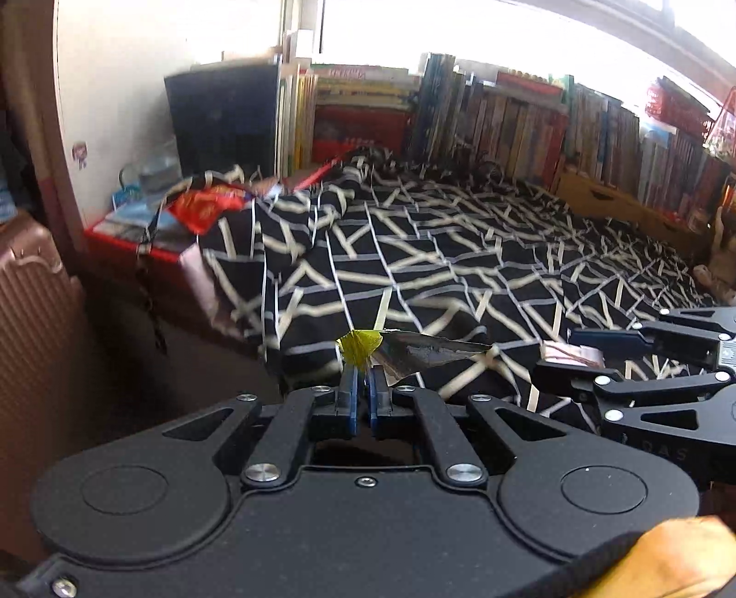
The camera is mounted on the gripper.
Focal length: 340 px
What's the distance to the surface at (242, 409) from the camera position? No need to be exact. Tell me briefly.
Measured from the camera, the surface at (242, 409) is 0.09 m away.
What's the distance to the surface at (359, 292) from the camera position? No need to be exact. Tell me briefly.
Measured from the camera, the surface at (359, 292) is 0.39 m away.
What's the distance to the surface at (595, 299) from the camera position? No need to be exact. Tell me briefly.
Measured from the camera, the surface at (595, 299) is 0.44 m away.
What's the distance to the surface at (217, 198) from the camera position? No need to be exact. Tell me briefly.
Measured from the camera, the surface at (217, 198) is 0.38 m away.
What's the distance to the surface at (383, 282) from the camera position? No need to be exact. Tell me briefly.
Measured from the camera, the surface at (383, 282) is 0.41 m away.
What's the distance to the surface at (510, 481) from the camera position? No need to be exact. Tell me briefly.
Measured from the camera, the surface at (510, 481) is 0.06 m away.
